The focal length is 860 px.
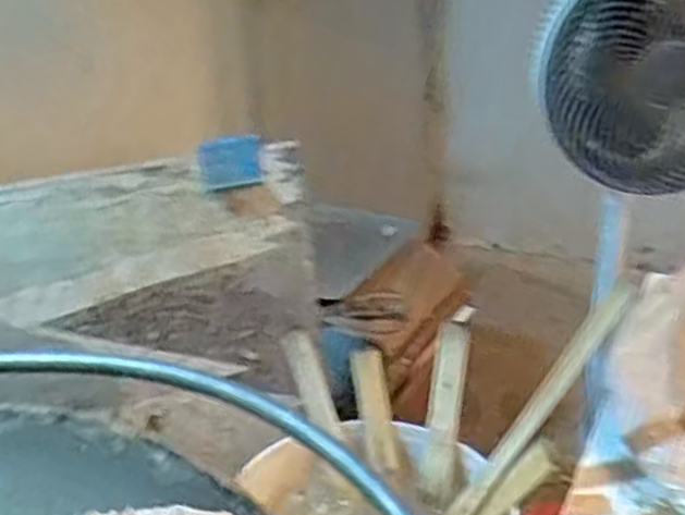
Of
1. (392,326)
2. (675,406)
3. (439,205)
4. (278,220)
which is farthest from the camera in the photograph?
(439,205)

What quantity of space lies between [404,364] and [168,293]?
0.568 meters

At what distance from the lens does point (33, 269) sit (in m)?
0.939

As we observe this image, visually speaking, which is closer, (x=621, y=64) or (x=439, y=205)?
(x=621, y=64)

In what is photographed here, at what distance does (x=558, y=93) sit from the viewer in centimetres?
103.1

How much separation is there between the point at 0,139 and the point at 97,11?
259 mm

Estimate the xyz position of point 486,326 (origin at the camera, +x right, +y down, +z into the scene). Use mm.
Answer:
(394, 188, 2377)

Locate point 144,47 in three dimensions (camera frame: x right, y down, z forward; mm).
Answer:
(-322, -342, 1395)

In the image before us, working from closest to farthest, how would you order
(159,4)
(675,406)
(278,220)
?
(675,406) → (278,220) → (159,4)

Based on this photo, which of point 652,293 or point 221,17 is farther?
point 221,17

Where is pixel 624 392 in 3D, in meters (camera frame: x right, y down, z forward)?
(0.300, 0.144, 0.926)

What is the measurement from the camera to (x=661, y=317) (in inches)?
40.67

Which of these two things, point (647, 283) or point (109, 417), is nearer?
point (109, 417)

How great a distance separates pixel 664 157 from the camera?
3.488 ft

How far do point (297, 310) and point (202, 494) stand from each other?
453 mm

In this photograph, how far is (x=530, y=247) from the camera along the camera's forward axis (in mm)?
2786

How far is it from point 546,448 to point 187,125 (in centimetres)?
94.2

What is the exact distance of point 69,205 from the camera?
93.4cm

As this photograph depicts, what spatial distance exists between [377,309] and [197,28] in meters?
0.626

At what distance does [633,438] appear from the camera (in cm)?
88.0

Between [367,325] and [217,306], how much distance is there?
0.320m

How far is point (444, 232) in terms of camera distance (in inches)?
110.64

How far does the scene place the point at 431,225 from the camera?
2.803 metres
